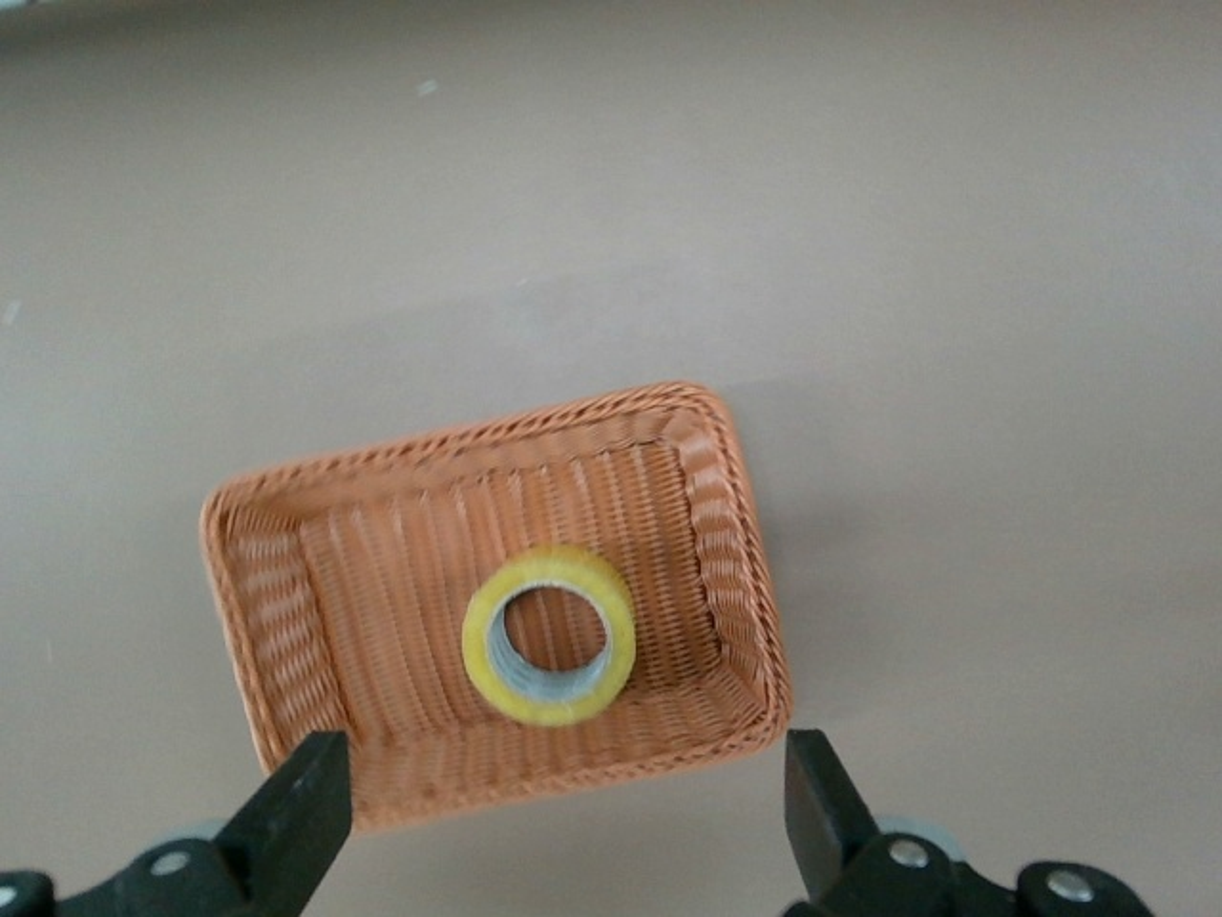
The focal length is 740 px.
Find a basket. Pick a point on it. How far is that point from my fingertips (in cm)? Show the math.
Where the fingertips would meet: at (570, 746), depth ≈ 16.4 cm
Basket: at (289, 595), depth ≈ 50.6 cm
Forward = object depth − fingertip depth = 50.6 − 16.4 = 34.2 cm
Right of the fingertips ≈ -21.5 cm
Down from the fingertips ≈ 2.6 cm
Distance = √(forward² + right² + down²) = √(34.2² + (-21.5)² + 2.6²) = 40.5 cm
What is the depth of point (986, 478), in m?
0.51
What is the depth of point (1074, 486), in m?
0.51
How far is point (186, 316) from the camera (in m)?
0.51
